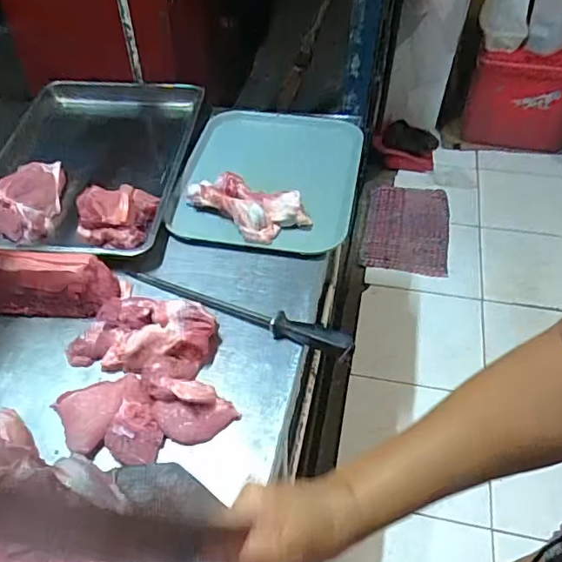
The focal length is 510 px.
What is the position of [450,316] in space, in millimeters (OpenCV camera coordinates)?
(554, 132, 1739)

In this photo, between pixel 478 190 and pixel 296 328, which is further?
pixel 478 190

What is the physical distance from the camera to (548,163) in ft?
7.93

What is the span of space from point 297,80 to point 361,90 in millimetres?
513

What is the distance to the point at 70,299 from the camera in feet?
2.66

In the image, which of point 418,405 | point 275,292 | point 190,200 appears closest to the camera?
point 275,292

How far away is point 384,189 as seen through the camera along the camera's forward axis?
2.26 meters

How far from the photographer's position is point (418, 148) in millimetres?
2426

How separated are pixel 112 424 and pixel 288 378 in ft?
0.84

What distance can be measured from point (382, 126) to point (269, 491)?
221.0 cm

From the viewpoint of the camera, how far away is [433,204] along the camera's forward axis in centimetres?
218.1

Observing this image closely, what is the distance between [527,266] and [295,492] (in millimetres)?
1779

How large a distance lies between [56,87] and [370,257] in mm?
1142

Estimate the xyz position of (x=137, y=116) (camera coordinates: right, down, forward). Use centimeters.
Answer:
(-36.4, -39.6, 133.6)

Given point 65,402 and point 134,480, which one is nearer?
point 134,480

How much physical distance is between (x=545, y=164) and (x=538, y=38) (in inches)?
19.35

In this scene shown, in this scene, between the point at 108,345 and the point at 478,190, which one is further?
the point at 478,190

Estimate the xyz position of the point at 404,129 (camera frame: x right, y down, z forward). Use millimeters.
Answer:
(530, -639, 2433)

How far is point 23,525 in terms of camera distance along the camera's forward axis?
430 mm

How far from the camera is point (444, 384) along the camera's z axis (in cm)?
152.1

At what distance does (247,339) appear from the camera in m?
0.80

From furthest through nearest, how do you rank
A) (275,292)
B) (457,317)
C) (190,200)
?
(457,317), (190,200), (275,292)

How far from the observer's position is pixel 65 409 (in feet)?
2.25
